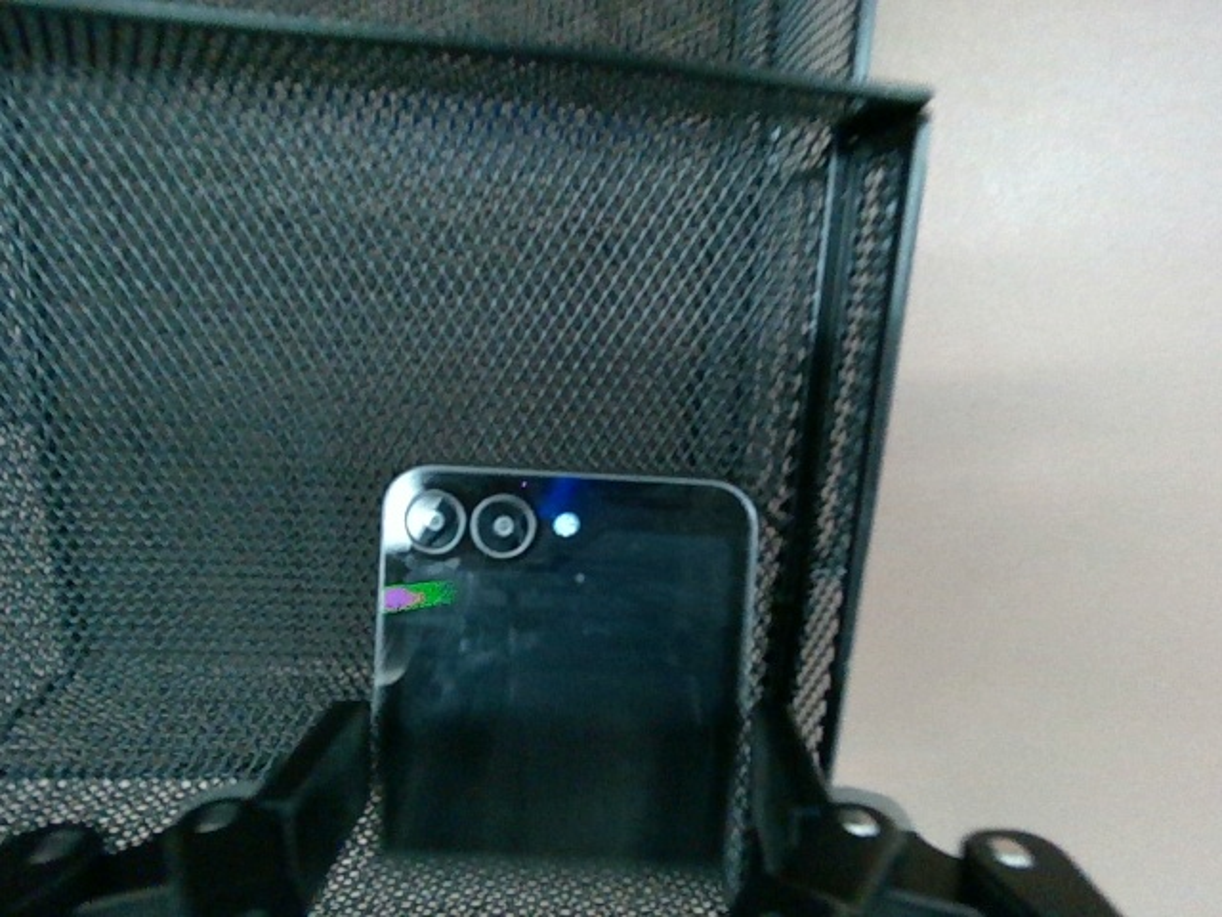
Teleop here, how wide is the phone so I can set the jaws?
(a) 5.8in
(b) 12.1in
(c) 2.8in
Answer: (c) 2.8in
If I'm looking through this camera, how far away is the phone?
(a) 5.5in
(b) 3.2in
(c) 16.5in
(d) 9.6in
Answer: (a) 5.5in
